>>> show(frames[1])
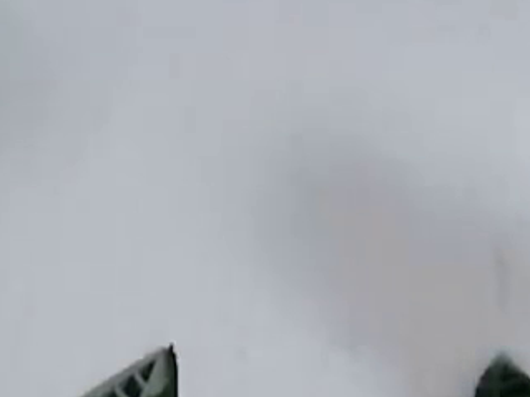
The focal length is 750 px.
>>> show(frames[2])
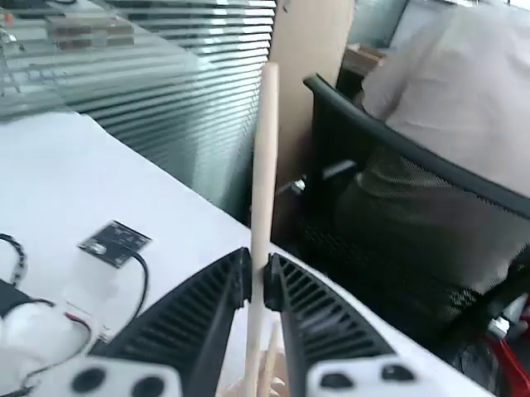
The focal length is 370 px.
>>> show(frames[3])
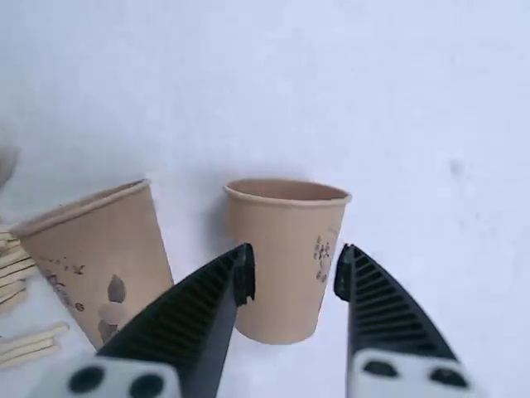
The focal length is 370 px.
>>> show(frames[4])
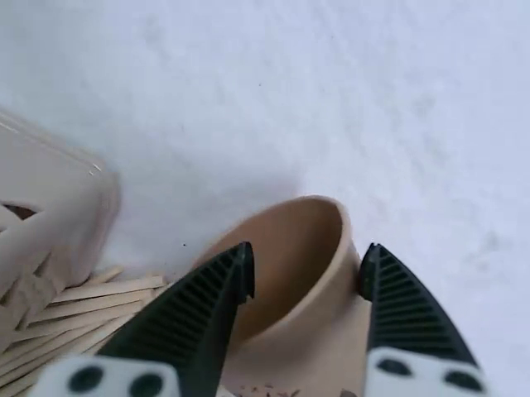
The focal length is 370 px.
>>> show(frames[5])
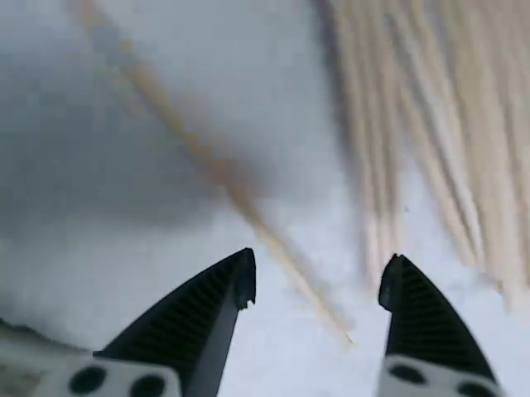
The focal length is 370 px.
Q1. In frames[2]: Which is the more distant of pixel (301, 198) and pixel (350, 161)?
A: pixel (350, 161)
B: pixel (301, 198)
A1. B

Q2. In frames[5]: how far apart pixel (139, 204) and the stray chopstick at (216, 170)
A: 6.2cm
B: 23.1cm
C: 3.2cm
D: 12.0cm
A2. C

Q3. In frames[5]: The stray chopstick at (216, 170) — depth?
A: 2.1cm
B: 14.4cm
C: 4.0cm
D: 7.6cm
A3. B

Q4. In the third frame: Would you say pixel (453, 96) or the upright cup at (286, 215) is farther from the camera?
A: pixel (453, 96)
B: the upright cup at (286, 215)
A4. A

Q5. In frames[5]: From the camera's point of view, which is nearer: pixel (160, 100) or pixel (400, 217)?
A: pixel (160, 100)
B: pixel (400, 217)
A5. A

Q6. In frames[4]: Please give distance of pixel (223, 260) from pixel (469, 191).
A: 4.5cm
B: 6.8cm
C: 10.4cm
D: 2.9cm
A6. C

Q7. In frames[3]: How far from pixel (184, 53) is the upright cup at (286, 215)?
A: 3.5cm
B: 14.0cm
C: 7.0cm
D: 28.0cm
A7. B

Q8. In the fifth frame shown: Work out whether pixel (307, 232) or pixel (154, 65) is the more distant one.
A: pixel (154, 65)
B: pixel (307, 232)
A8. B

